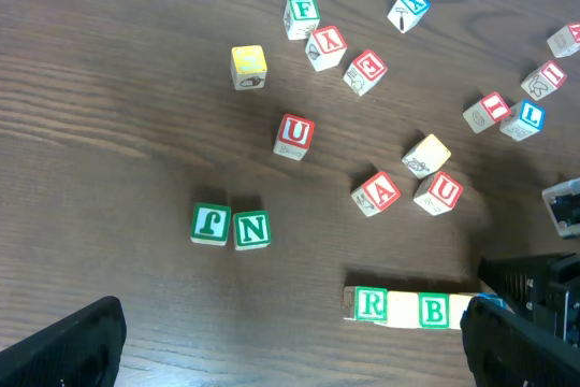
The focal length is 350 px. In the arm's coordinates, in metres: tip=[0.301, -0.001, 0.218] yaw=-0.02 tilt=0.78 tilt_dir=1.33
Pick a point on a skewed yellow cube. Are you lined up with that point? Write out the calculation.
Skewed yellow cube: at (248, 62)
Going straight down, the gripper lands at: (232, 305)
Offset right in the image ≈ -0.001 m
Offset up in the image ≈ 0.225 m
Image right, in the arm's axes = (cos(yaw), sin(yaw)) = (cos(-0.02), sin(-0.02)) = (1.000, -0.020)
Image up, in the arm's axes = (-sin(yaw), cos(yaw)) = (0.020, 1.000)
Move = offset right × image right + offset up × image up = -0.001 × (1.000, -0.020) + 0.225 × (0.020, 1.000) = (0.004, 0.225) m
Goal = tip + move = (0.301, -0.001) + (0.004, 0.225) = (0.305, 0.224) m
Length of the move = √(0.004² + 0.225²) = 0.225 m
Lined up (within 0.02 m)? 0.225 ≥ 0.02, so no
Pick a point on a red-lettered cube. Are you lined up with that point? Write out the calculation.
Red-lettered cube: at (436, 197)
Going straight down, the gripper lands at: (232, 305)
Offset right in the image ≈ 0.190 m
Offset up in the image ≈ 0.104 m
Image right, in the arm's axes = (cos(yaw), sin(yaw)) = (cos(-0.02), sin(-0.02)) = (1.000, -0.020)
Image up, in the arm's axes = (-sin(yaw), cos(yaw)) = (0.020, 1.000)
Move = offset right × image right + offset up × image up = 0.190 × (1.000, -0.020) + 0.104 × (0.020, 1.000) = (0.192, 0.100) m
Goal = tip + move = (0.301, -0.001) + (0.192, 0.100) = (0.493, 0.099) m
Length of the move = √(0.192² + 0.100²) = 0.216 m
Lined up (within 0.02 m)? 0.216 ≥ 0.02, so no
